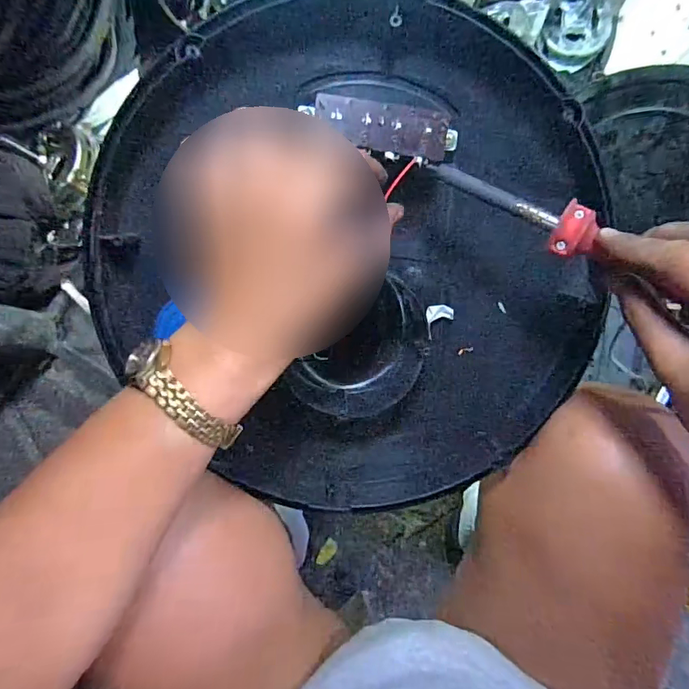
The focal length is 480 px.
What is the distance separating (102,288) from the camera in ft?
0.950

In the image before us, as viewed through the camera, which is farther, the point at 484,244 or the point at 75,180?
the point at 75,180

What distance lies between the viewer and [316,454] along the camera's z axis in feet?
1.108

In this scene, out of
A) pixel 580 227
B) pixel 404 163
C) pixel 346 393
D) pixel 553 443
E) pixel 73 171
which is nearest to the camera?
pixel 580 227

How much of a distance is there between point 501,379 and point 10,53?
1.907ft

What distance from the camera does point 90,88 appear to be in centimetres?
55.5

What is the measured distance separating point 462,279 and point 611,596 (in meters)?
0.223

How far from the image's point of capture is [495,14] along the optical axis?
645 millimetres

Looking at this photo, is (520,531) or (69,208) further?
(69,208)

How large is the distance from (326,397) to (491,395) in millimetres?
116

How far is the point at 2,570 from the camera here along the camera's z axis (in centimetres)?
19.8

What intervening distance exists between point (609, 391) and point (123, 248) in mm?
322

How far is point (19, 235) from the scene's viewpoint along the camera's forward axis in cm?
56.6

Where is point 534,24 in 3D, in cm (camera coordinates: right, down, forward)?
(27.3, -45.8, 64.7)

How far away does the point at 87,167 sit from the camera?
0.596 meters

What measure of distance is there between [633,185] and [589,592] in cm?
51.3

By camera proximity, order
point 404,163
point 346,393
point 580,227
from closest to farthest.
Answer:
point 580,227
point 404,163
point 346,393

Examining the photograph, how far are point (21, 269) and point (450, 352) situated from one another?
0.523 metres

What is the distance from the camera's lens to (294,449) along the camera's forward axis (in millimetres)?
336

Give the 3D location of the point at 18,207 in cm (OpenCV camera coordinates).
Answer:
(-37.6, -15.9, 55.9)

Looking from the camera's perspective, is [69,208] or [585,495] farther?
[69,208]

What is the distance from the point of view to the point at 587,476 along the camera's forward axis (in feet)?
0.979

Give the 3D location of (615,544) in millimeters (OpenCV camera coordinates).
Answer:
(166, 121, 296)
